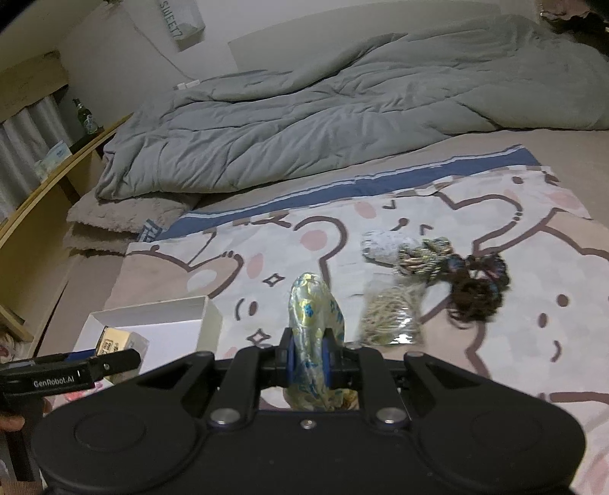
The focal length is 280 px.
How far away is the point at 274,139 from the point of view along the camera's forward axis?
0.651 meters

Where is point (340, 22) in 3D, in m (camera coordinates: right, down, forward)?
(0.111, -0.907, 0.770)

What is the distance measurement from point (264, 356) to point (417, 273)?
273 millimetres

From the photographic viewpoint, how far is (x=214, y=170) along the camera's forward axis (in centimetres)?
65.3

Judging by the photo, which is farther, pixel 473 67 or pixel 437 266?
pixel 473 67

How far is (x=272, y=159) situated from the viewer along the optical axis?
2.124 ft

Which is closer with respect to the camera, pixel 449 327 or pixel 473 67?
pixel 449 327

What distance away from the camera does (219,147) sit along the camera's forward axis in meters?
0.651

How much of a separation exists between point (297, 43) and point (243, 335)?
41.36 inches

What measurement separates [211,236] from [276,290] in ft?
0.745

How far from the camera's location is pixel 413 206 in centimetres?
44.6

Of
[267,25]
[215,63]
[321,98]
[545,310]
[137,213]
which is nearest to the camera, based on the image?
[545,310]

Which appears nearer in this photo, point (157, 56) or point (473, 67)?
point (473, 67)

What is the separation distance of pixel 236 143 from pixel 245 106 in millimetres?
203

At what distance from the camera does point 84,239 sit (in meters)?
0.701

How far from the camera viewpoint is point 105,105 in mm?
944

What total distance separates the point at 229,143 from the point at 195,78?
629 mm

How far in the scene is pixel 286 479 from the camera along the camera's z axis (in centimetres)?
3.9

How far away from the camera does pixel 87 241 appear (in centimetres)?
70.1

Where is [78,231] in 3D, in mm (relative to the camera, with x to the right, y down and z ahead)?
(-759, -111, 699)

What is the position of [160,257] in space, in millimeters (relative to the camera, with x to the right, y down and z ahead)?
(-328, -16, 560)

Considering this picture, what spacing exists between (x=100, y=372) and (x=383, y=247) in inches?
13.93

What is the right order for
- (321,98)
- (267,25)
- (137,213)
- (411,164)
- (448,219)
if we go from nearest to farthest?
1. (448,219)
2. (411,164)
3. (137,213)
4. (321,98)
5. (267,25)
